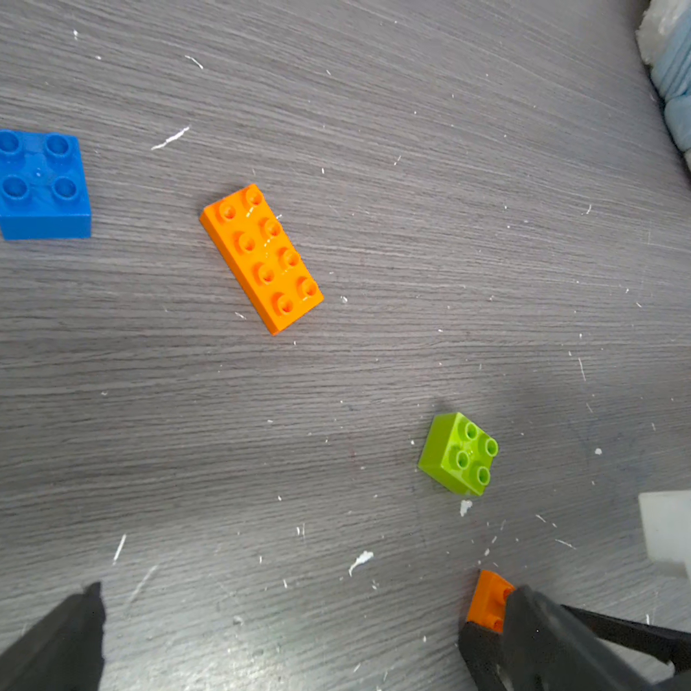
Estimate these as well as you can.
How big is the gap between the gripper tips and the blue square brick @ (41,203)?
[a] 314 mm [b] 159 mm
b
The orange oblong brick @ (486,594): left or right of the hand?
[a] left [b] right
b
After going 200 mm forward, am I still short of the orange oblong brick @ (486,594)?
[a] No [b] Yes
a
